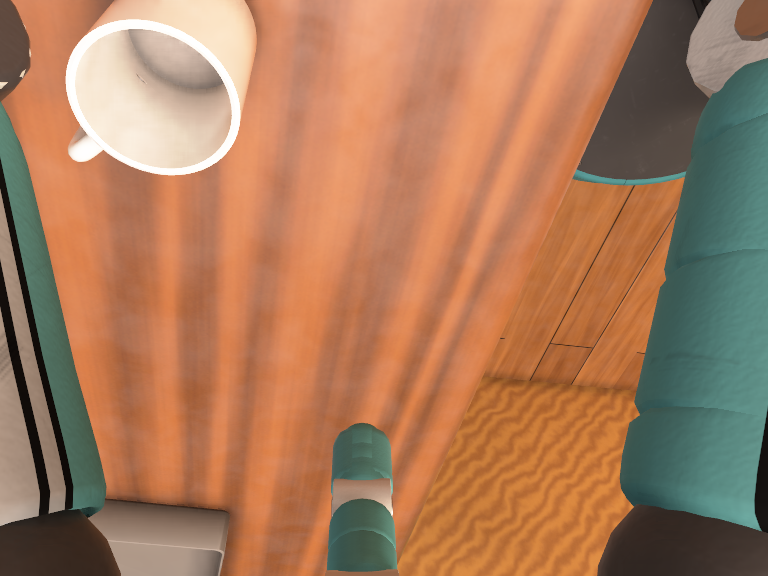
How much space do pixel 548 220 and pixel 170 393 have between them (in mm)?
378

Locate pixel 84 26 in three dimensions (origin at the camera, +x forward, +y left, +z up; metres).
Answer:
(0.370, 0.172, 0.150)

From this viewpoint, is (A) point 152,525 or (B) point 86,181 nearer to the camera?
(B) point 86,181

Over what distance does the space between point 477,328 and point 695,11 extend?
0.660m

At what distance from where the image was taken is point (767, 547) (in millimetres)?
41

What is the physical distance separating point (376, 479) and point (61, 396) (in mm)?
146

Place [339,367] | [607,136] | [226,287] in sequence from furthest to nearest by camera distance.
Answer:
[607,136], [339,367], [226,287]

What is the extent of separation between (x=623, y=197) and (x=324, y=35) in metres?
1.218

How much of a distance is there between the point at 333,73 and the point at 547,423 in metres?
1.571

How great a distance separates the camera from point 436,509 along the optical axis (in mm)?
1548

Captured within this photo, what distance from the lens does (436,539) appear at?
149.4cm

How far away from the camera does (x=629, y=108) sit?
101.2 cm

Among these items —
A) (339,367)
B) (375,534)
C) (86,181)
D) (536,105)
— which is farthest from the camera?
(339,367)

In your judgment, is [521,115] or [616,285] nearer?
[521,115]

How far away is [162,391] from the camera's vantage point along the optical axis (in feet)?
1.983

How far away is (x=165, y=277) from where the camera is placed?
1.658ft

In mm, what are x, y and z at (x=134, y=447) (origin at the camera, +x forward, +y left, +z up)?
(667, 258, -165)

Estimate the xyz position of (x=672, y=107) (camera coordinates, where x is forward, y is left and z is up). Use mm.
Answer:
(1013, -453, 283)

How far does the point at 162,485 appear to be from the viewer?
28.38 inches

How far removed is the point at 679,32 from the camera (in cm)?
93.1

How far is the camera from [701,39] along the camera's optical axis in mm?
63

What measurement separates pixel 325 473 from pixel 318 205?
364mm

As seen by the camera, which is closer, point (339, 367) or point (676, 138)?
point (339, 367)
